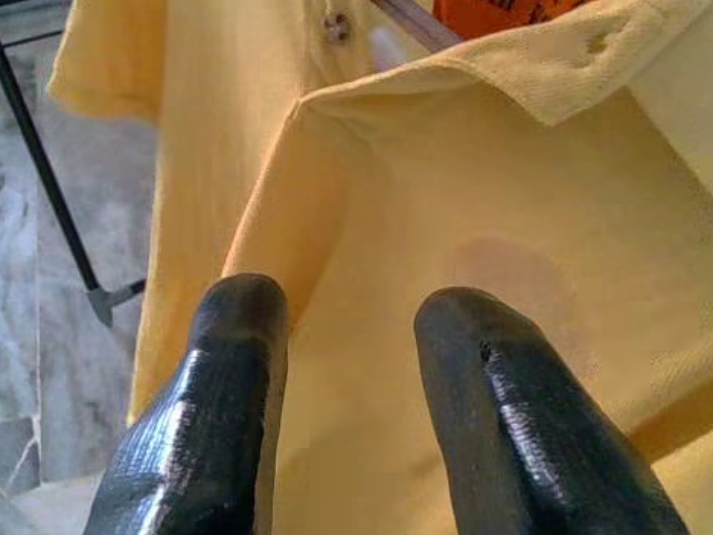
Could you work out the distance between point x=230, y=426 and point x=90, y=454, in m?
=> approx 0.816 m
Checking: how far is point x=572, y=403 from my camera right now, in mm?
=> Estimated at 65 mm.
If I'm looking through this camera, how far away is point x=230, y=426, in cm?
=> Estimated at 6.1 cm.
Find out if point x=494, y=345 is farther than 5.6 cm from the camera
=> yes
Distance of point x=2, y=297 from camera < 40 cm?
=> no
